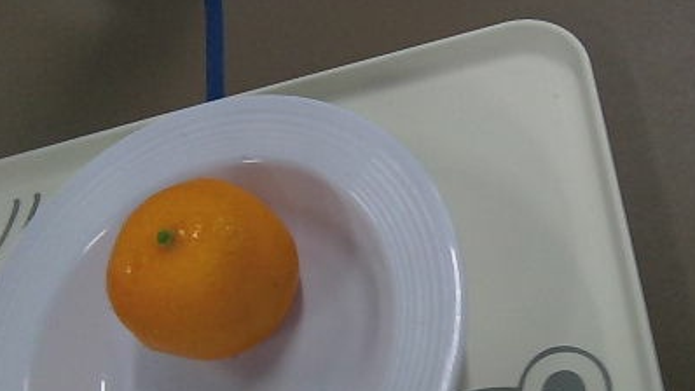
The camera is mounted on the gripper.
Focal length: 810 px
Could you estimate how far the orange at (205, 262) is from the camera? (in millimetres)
287 millimetres.
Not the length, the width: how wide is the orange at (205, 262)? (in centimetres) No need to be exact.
7 centimetres.
